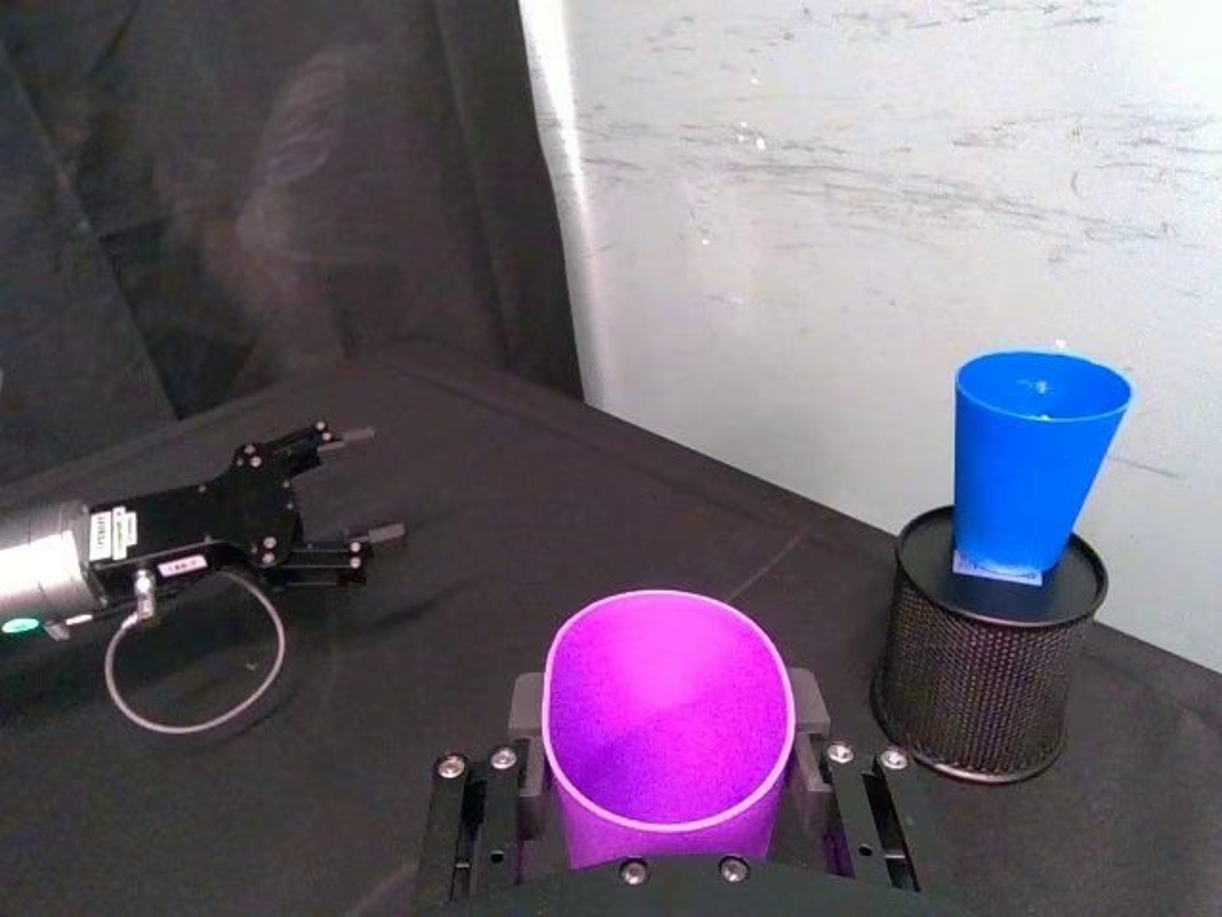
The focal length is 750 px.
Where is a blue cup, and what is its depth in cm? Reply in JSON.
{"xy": [1041, 457], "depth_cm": 28.0}
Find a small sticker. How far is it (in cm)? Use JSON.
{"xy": [1028, 577], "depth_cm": 31.9}
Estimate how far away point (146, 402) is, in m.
0.742
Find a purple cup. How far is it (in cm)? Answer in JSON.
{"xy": [669, 698], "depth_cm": 17.1}
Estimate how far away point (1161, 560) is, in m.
0.627
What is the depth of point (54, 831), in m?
0.369
